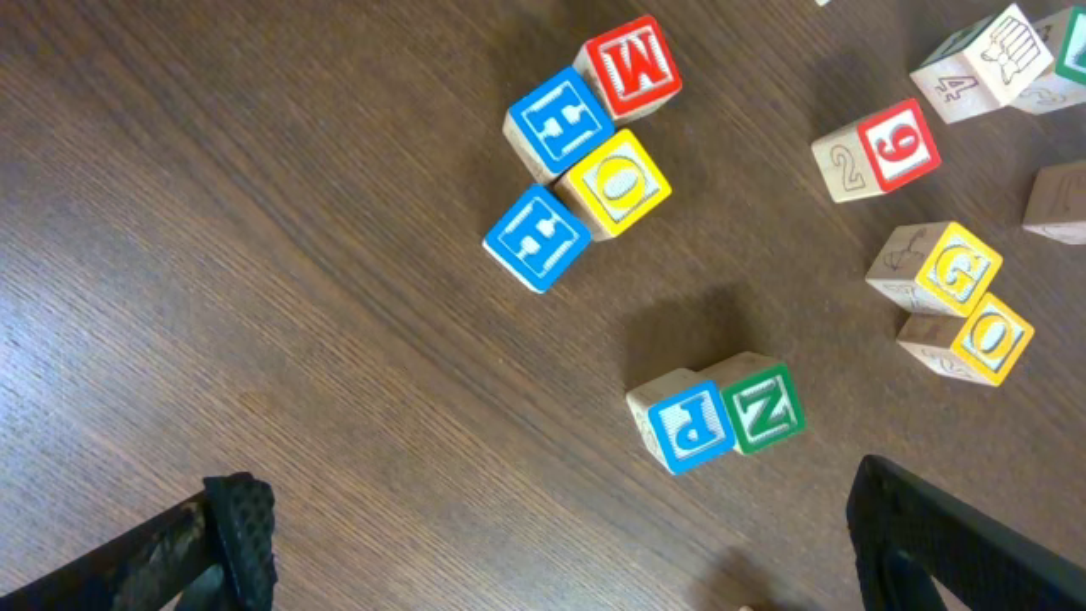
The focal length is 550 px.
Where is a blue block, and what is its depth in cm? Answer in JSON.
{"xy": [691, 425], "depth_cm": 21.6}
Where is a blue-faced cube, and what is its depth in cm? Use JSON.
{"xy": [537, 240], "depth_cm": 20.5}
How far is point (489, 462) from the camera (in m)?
0.24
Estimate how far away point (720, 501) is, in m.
0.25
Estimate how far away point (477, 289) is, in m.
0.23
